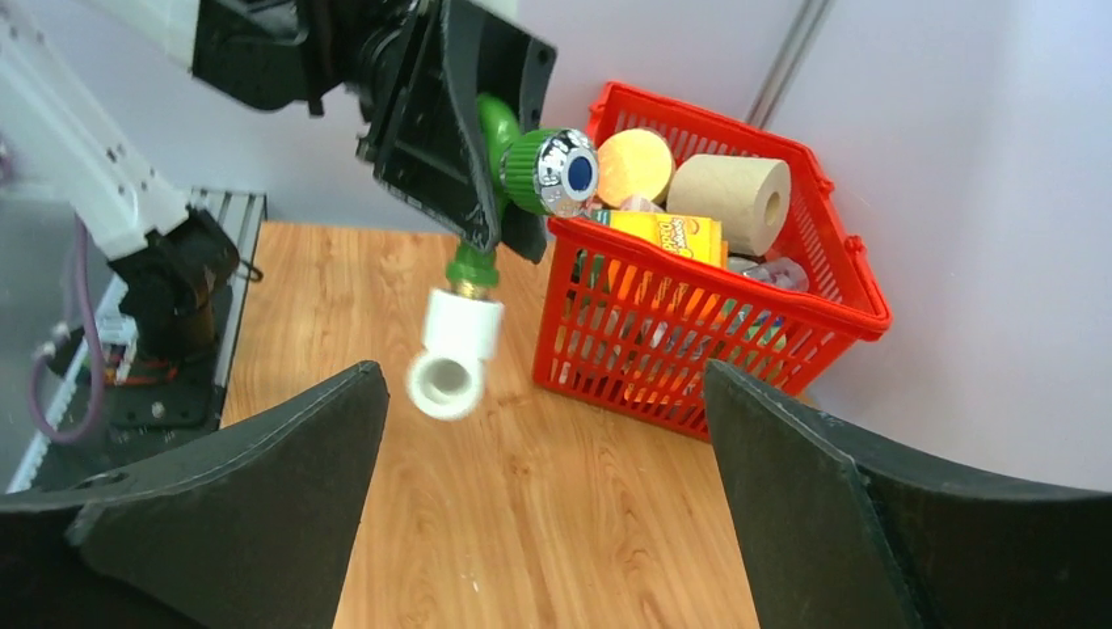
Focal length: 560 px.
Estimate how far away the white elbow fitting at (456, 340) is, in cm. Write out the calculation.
Real size ≈ 6.2 cm
Opposite edges: (436, 418), (467, 298)
Size in pixels = √((467 - 436)² + (418 - 298)²) = 124 px
Distance from the camera = focal length × real size / size in pixels = 560 × 6.2 / 124 = 28.0 cm
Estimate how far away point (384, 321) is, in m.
0.668
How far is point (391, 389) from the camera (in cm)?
59.5
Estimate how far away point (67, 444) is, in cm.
45.6
